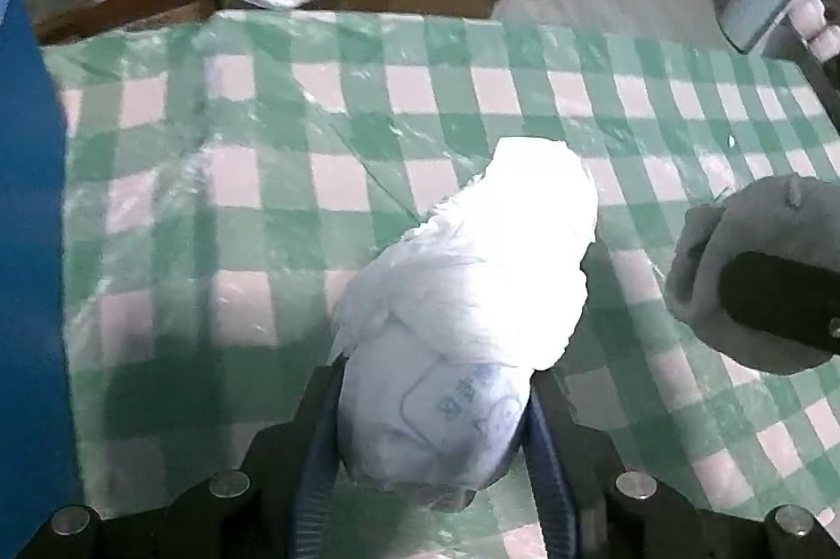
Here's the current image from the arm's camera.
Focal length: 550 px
| object width the crumpled white plastic bag | 46 mm. |
| point-to-point distance the blue-walled cardboard box seen at (5, 282)–the green-checked table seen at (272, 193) | 140 mm. |
| camera range to the blue-walled cardboard box | 151 mm. |
